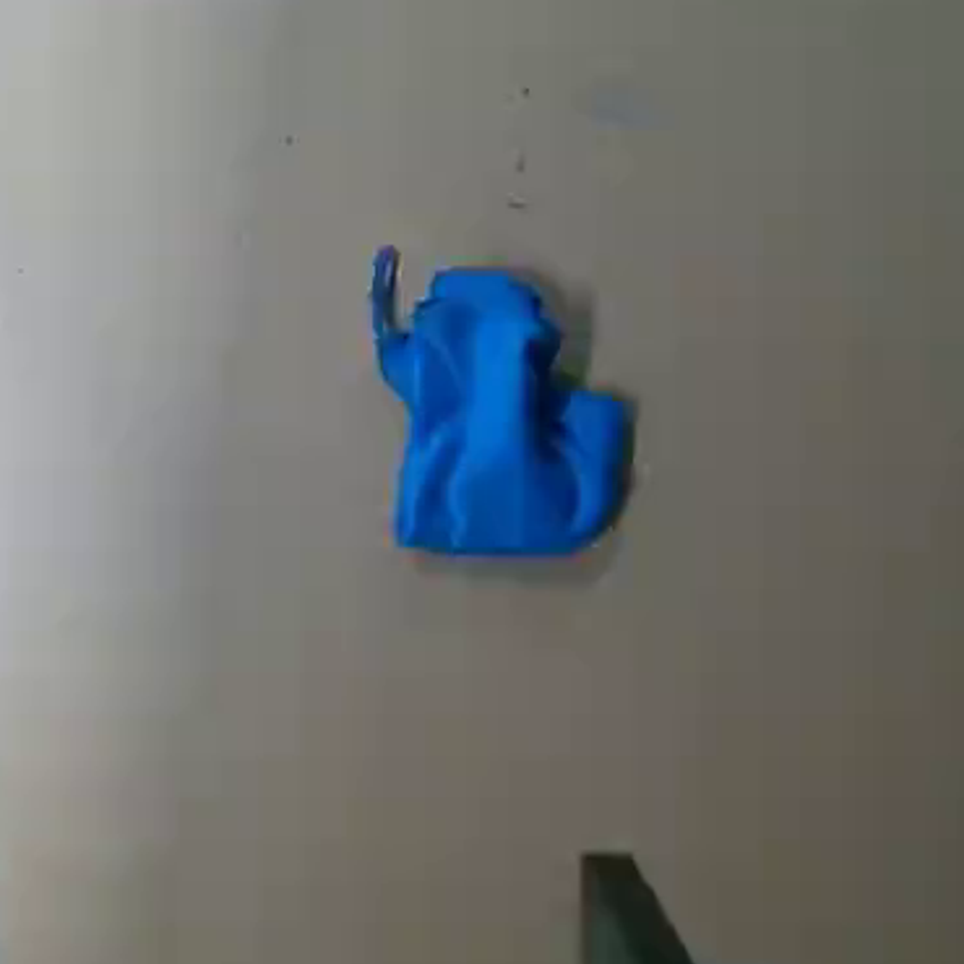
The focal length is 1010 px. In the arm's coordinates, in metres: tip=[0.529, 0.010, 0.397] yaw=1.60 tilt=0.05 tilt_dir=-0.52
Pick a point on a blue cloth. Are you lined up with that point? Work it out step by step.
Blue cloth: pixel (517, 454)
Spot straight below the gripper: (351, 494)
Error right in the picture: about 0.084 m
Error up in the picture: about 0.025 m
Picture right, in the arm's axes = (cos(yaw), sin(yaw)) = (cos(1.60), sin(1.60)) = (-0.029, 1.000)
Picture up, in the arm's axes = (-sin(yaw), cos(yaw)) = (-1.000, -0.029)
Move = error right * picture right + error up * picture up = 0.084 * (-0.029, 1.000) + 0.025 * (-1.000, -0.029) = (-0.027, 0.083) m
Goal = tip + move = (0.529, 0.010) + (-0.027, 0.083) = (0.502, 0.093) m
Distance to move = sqrt((-0.027)^2 + 0.083^2) = 0.087 m
Lined up (within 0.02 m)? 0.087 >= 0.02, so no
